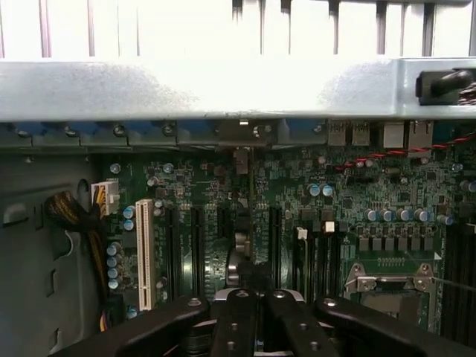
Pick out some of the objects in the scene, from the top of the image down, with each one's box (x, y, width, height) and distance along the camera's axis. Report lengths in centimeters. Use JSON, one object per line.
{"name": "green motherboard", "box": [97, 144, 379, 188], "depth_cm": 23.5}
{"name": "black cable bundle", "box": [45, 191, 64, 112], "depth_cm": 16.5}

